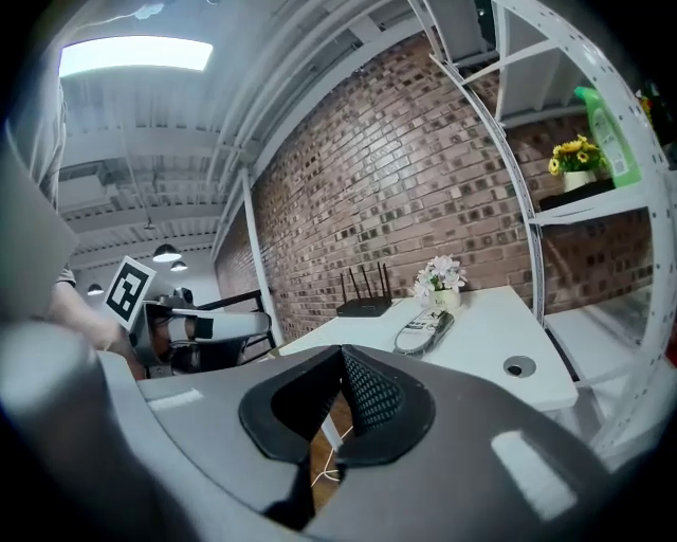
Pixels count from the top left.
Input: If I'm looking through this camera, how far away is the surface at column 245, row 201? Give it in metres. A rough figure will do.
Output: ~1.7 m
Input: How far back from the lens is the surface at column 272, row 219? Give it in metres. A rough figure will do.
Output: ~1.7 m
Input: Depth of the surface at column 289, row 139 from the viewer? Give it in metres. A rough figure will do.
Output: ~1.3 m
